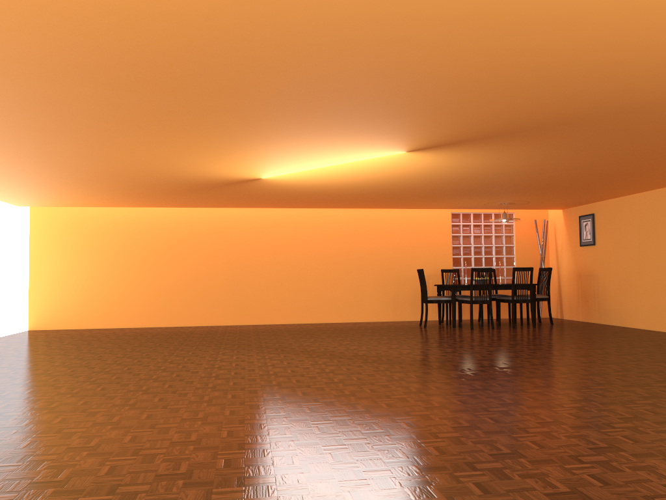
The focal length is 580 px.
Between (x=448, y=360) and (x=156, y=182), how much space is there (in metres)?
3.48

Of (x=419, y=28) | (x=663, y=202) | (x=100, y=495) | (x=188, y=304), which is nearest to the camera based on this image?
(x=100, y=495)

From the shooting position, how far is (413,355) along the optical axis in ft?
16.7

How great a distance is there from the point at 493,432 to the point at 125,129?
118 inches

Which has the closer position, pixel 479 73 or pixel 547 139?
pixel 479 73

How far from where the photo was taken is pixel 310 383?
12.6ft

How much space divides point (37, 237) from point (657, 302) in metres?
8.31

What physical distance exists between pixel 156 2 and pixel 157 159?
2.91 m

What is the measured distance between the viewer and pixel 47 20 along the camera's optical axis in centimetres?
225

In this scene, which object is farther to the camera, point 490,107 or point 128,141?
point 128,141

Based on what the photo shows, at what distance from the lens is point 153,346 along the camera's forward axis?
6.09 meters

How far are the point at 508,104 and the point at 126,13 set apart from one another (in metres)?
2.21

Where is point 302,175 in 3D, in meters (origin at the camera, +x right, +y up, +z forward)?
(-0.30, 0.74, 5.73)

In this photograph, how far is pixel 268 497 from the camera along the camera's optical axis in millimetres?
1850

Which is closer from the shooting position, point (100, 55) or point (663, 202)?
point (100, 55)

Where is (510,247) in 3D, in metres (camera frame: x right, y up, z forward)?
(2.88, 0.04, 9.38)

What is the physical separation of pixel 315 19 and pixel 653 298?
641cm

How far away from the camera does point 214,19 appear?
7.42ft

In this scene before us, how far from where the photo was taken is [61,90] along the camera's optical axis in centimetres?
308

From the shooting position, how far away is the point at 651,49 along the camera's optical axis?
2612mm

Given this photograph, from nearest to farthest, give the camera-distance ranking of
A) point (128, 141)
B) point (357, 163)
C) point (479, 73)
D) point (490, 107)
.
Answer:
point (479, 73)
point (490, 107)
point (128, 141)
point (357, 163)

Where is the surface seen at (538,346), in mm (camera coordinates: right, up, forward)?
(2019, -944, 5676)

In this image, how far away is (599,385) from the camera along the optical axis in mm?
3623
